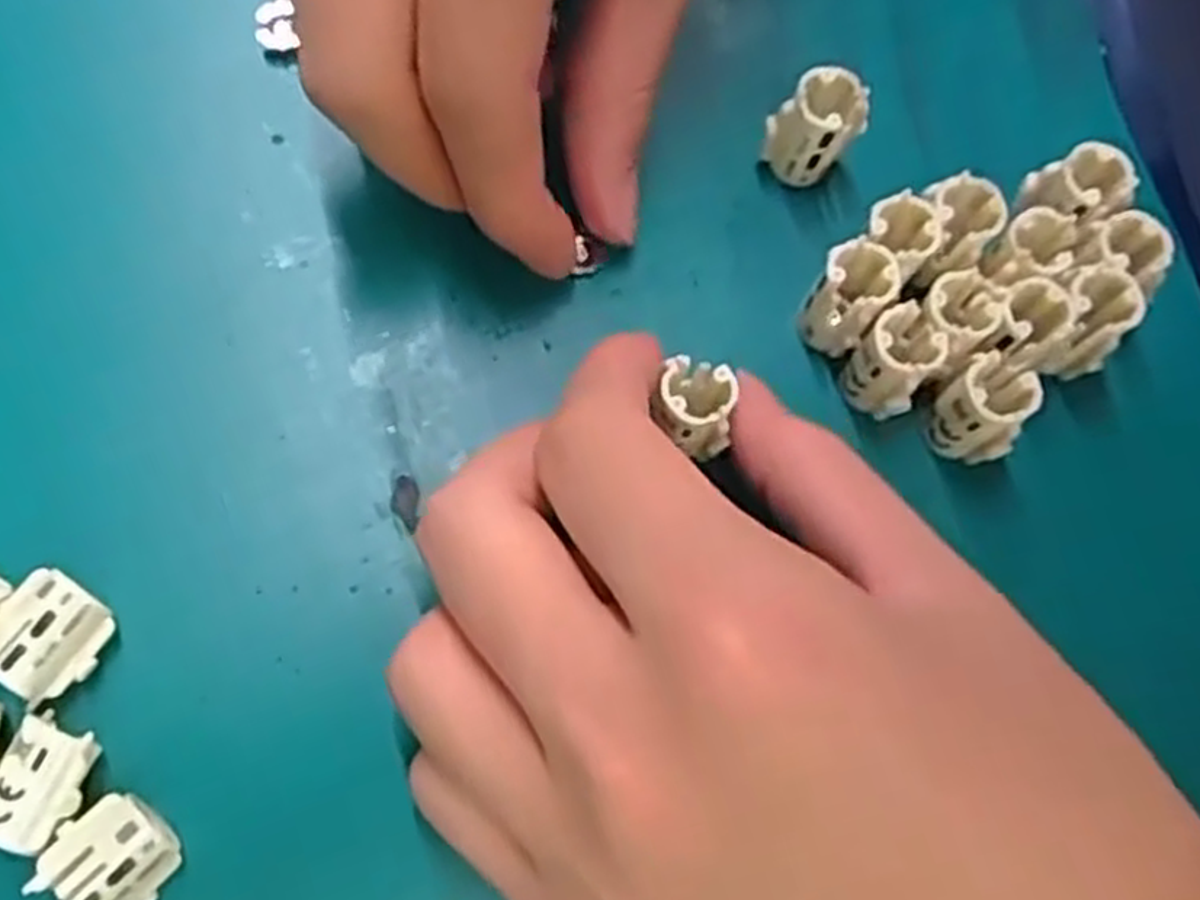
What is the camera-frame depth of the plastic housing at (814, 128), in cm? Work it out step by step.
Edges: (857, 74), (773, 178)
Real span across the line of sight ≈ 2.8 cm
Span in pixels = √((857 - 773)² + (178 - 74)²) = 134 px
Focal length ≈ 1050 px
Depth = focal length · real span / span in pixels = 1050 · 2.8 / 134 = 21.9 cm
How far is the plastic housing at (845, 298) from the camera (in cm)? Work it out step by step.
Edges: (888, 247), (804, 342)
Real span across the line of sight ≈ 2.6 cm
Span in pixels = √((888 - 804)² + (342 - 247)²) = 127 px
Depth = focal length · real span / span in pixels = 1050 · 2.6 / 127 = 21.5 cm
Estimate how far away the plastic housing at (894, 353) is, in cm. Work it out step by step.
Edges: (938, 315), (853, 410)
Real span across the line of sight ≈ 2.6 cm
Span in pixels = √((938 - 853)² + (410 - 315)²) = 127 px
Depth = focal length · real span / span in pixels = 1050 · 2.6 / 127 = 21.5 cm
